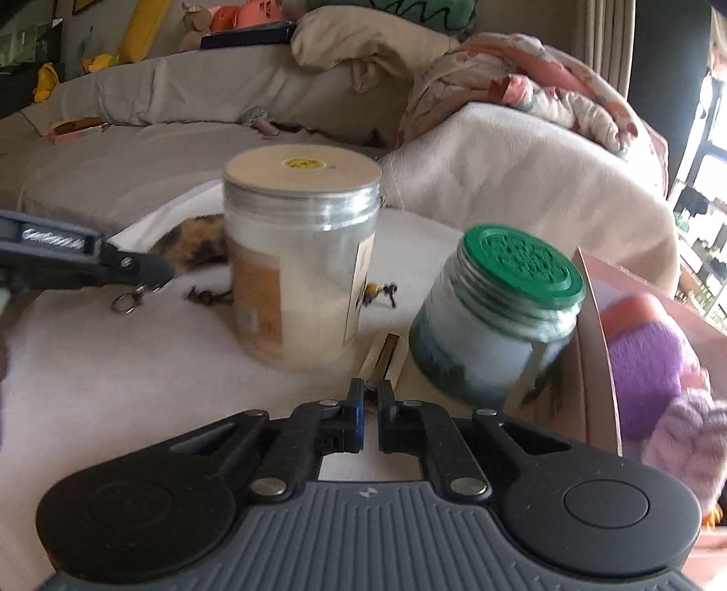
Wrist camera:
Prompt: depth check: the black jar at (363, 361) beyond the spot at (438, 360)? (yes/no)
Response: not in frame

Prompt: What's the depth to the spot at (406, 133)? Report lengths in centimeters. Just the number.
Response: 58.9

Prompt: Give a pixel on a jar, and its distance along the optical axis in centimeters.
Response: (302, 255), 13.1 cm

